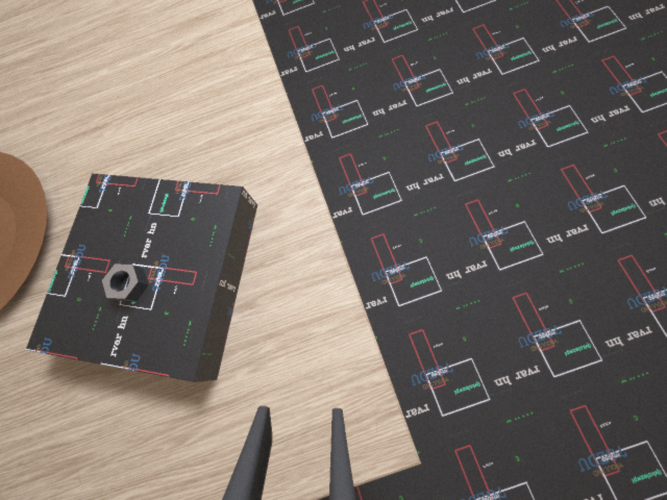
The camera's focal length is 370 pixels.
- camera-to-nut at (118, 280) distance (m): 0.355
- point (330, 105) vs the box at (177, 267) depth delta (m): 0.816
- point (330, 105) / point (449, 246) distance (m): 0.582
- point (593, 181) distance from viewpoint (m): 0.989
